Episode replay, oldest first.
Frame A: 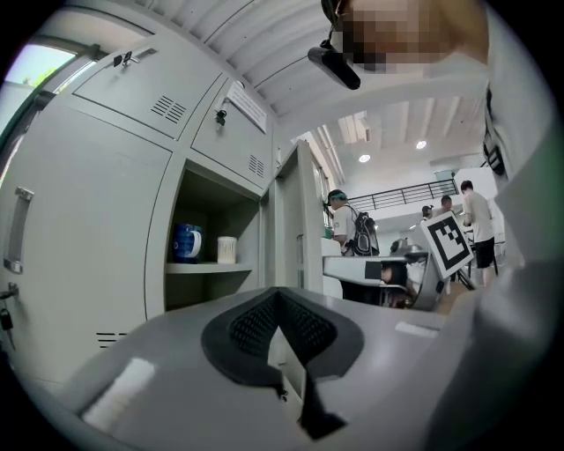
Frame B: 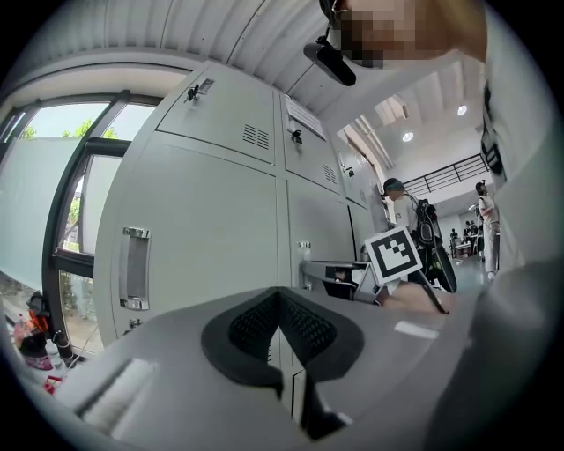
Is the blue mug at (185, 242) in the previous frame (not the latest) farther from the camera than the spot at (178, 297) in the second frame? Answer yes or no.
Yes
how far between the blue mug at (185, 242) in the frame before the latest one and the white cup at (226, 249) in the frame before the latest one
0.114 m
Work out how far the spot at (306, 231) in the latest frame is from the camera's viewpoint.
0.306 m
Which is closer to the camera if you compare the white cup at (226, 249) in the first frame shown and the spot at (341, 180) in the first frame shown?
The white cup at (226, 249) in the first frame shown
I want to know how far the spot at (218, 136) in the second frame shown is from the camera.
0.230 m
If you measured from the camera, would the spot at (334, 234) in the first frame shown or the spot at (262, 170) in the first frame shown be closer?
The spot at (262, 170) in the first frame shown
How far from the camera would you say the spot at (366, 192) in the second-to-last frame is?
5.884 m
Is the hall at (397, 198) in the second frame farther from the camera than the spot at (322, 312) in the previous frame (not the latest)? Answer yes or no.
Yes
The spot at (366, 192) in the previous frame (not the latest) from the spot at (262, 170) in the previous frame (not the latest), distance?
7.077 m
